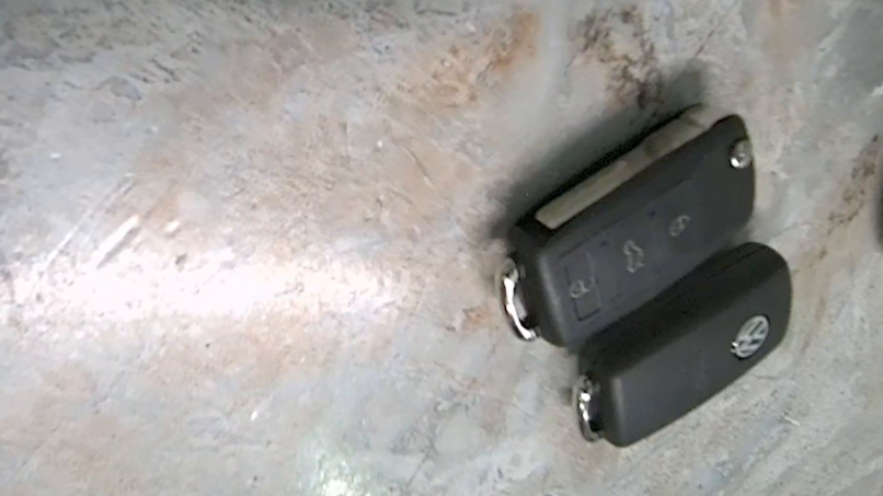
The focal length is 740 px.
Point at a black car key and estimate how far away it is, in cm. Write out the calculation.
Pixel: (680, 349)
Endpoints: (579, 416), (789, 276)
Size in the image = √((789 - 579)² + (416 - 276)²) = 252 px
Actual size ≈ 6.6 cm
Depth = focal length × actual size / size in the image = 740 × 6.6 / 252 = 19.4 cm
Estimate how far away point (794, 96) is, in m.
0.193
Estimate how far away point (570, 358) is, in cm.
19.3
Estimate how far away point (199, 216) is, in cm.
13.5
